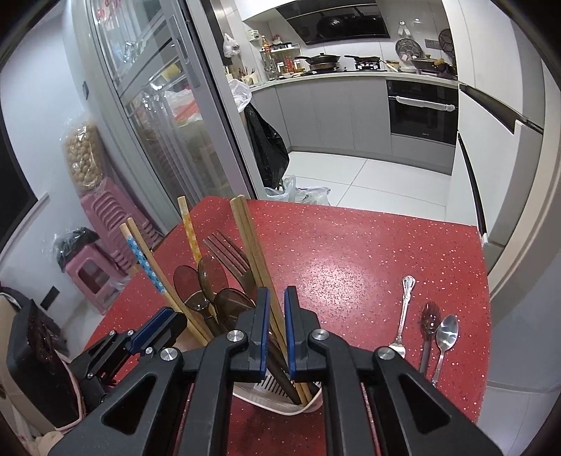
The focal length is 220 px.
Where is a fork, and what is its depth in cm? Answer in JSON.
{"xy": [228, 254], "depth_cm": 16.6}
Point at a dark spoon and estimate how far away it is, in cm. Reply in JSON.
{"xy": [431, 312], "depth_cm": 22.7}
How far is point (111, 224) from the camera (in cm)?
111.4
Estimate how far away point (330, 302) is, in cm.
30.6
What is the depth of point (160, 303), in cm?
38.8
